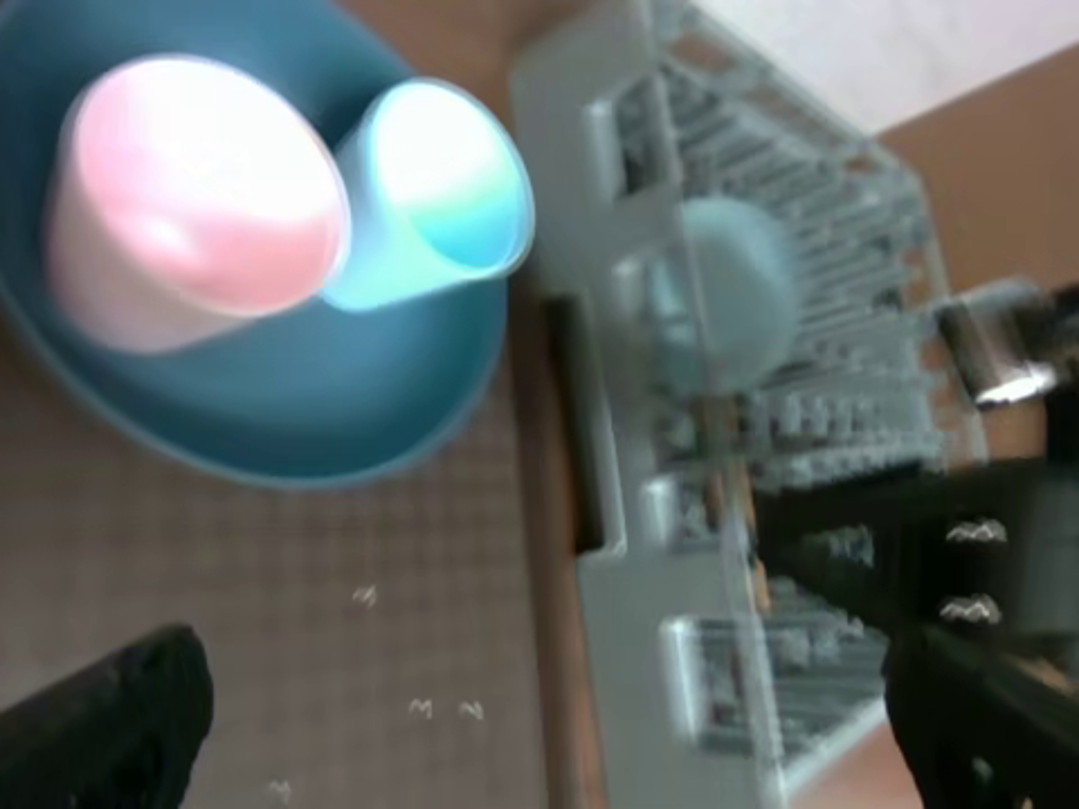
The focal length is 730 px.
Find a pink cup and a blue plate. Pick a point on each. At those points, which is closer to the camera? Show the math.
Pink cup: pixel (228, 142), depth ≈ 22.3 cm
Blue plate: pixel (322, 396), depth ≈ 30.9 cm
Comparison: 22.3 < 30.9
Closer to the camera: pink cup
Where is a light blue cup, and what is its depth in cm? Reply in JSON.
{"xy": [432, 167], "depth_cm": 30.1}
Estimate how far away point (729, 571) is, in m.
0.347
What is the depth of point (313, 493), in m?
0.302
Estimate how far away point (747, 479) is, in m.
0.527
